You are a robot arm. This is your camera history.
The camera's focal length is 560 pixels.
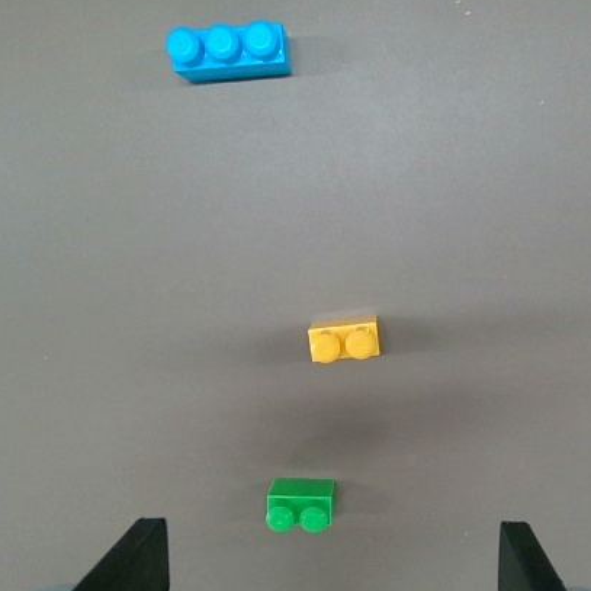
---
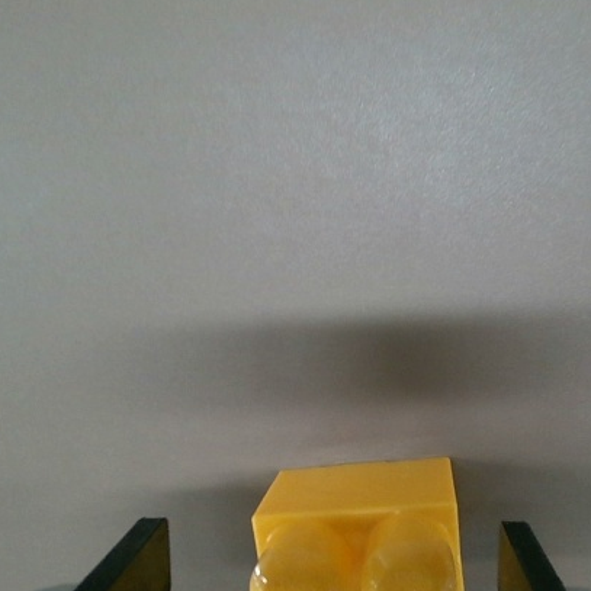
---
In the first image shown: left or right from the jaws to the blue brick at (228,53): left
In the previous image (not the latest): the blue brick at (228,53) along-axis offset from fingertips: 31 cm
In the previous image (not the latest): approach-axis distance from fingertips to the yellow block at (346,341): 35 cm
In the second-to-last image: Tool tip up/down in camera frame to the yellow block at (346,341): up
